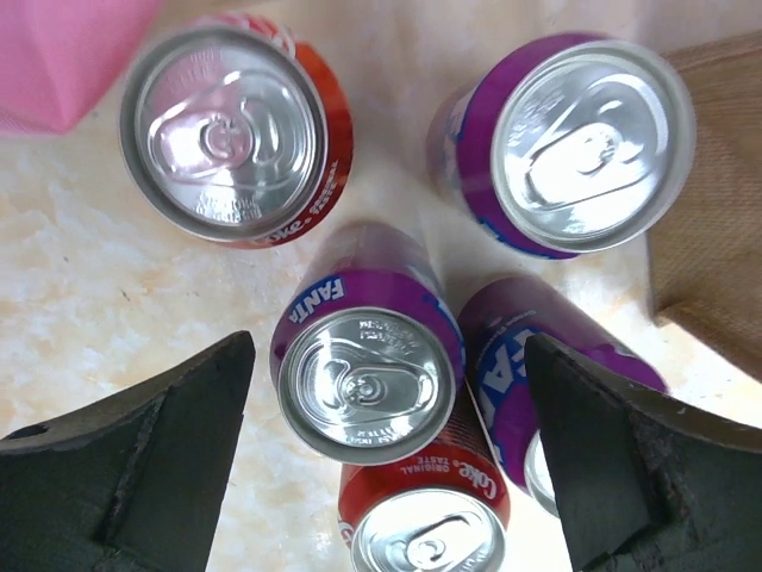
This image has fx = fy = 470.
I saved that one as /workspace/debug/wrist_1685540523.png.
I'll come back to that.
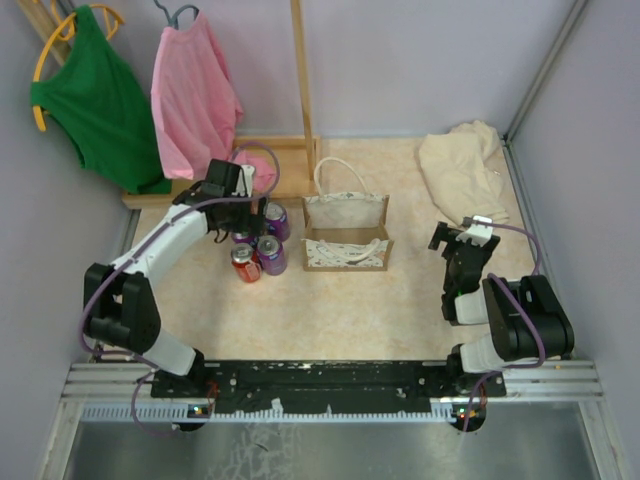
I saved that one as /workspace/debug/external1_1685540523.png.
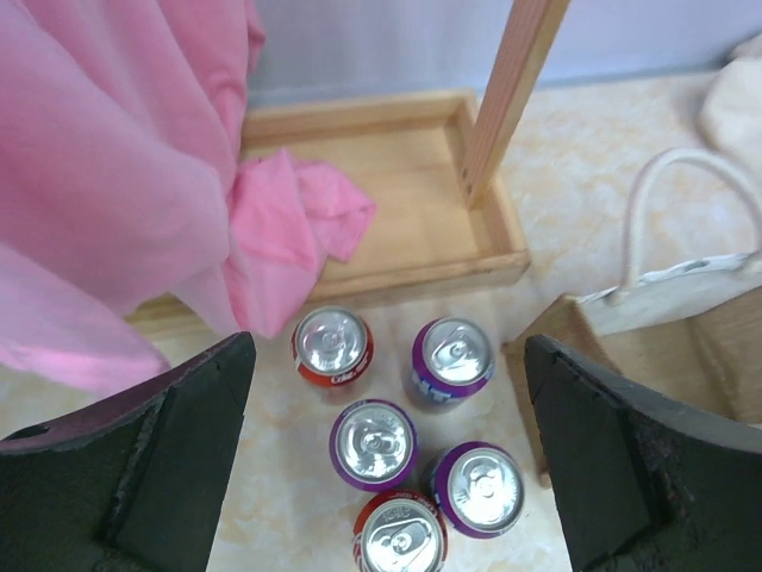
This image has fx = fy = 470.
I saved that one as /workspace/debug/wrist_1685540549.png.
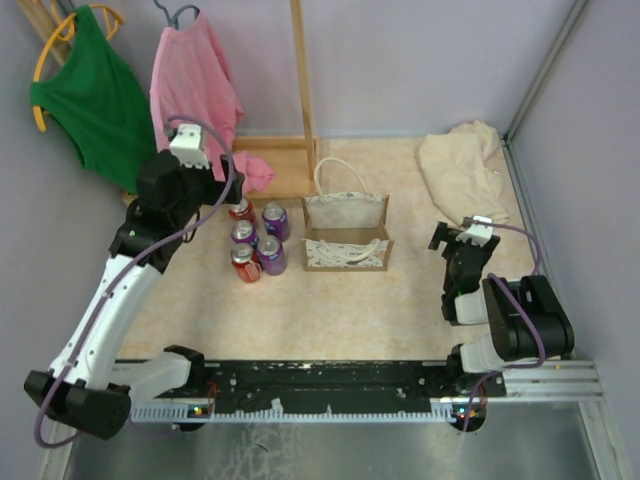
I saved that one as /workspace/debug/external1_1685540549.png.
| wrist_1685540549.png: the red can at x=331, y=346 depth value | 351 mm |
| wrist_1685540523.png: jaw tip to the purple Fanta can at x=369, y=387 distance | 18 mm |
